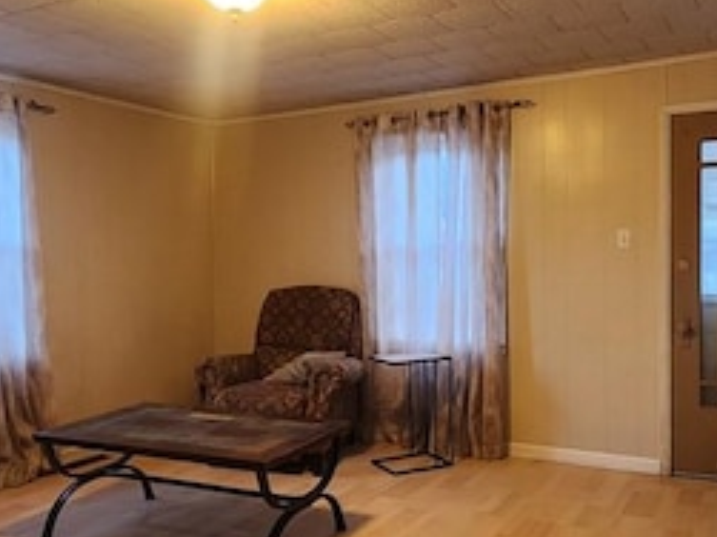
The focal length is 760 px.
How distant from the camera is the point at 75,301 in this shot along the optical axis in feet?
16.0

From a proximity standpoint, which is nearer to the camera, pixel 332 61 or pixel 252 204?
pixel 332 61

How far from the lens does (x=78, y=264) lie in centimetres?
490

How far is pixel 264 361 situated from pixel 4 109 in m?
2.25

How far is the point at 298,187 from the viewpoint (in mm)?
5583

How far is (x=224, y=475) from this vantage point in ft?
14.9

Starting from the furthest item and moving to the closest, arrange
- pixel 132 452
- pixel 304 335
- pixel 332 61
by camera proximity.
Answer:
pixel 304 335 > pixel 332 61 > pixel 132 452

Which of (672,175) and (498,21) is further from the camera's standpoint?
(672,175)

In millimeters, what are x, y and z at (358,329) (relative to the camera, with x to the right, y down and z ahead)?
(14, 424, 5199)

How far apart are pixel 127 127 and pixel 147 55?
1269 millimetres

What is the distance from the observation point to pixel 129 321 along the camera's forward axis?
525cm

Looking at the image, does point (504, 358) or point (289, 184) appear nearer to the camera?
point (504, 358)

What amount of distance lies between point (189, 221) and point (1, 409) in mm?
1985

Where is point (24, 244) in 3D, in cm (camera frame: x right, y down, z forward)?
(-191, -14, 447)

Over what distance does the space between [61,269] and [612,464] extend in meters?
3.56

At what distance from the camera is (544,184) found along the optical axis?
4.62 m

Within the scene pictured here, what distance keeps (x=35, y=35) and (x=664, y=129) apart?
11.0 feet

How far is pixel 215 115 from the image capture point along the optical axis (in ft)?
19.1

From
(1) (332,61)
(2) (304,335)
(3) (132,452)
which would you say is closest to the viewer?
(3) (132,452)

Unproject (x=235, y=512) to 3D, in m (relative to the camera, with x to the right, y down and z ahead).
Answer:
(-0.61, 1.23, 3.84)

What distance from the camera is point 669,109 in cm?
421

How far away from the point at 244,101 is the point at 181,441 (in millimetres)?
2790

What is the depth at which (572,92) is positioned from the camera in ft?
14.8
